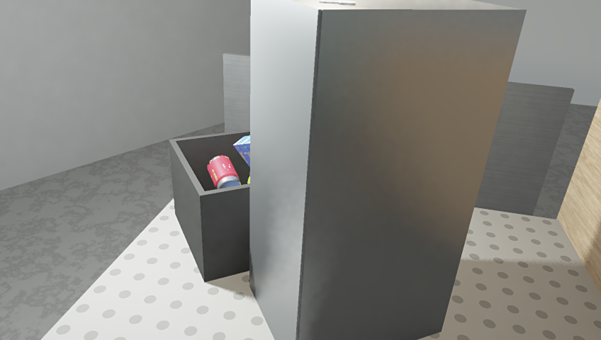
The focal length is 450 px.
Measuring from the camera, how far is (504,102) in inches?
56.36

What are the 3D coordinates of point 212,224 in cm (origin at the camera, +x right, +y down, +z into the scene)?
(-18.3, 11.4, 93.3)

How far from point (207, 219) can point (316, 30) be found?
0.523m

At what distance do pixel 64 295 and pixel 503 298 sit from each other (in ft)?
6.005

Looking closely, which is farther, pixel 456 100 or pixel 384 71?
pixel 456 100

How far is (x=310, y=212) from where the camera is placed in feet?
2.064

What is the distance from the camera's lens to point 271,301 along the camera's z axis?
0.844 m

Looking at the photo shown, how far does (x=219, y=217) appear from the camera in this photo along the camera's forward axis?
3.059 feet

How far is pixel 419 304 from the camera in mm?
829

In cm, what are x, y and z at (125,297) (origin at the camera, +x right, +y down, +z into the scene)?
(-36.5, 26.5, 93.6)

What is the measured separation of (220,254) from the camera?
97.5cm

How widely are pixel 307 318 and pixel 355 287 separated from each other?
0.302 feet

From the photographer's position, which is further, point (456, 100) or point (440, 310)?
point (440, 310)

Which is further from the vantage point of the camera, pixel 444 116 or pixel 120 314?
pixel 120 314

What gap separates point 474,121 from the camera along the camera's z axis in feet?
2.227

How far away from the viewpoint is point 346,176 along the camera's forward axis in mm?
626

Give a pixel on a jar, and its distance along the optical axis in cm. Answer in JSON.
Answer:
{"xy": [222, 172], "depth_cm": 108.4}

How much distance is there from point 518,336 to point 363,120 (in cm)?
61.0
